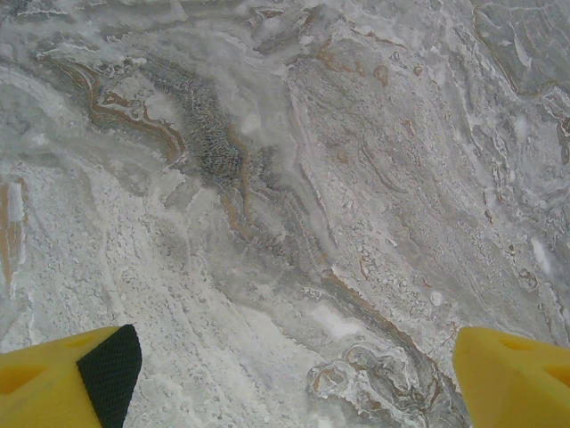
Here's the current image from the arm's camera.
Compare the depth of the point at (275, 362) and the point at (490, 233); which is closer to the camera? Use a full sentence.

The nearer to the camera, of the point at (275, 362) and the point at (490, 233), is the point at (275, 362).

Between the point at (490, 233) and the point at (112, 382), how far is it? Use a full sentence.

From the point at (112, 382) to the point at (490, 233) it is 279 millimetres.

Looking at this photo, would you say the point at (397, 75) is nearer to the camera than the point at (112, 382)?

No

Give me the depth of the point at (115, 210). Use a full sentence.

As far as I can tell, the point at (115, 210) is 189 millimetres from the camera.

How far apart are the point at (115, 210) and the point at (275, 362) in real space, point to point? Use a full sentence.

Measured point to point, the point at (115, 210) and the point at (275, 362) are 126 millimetres apart.

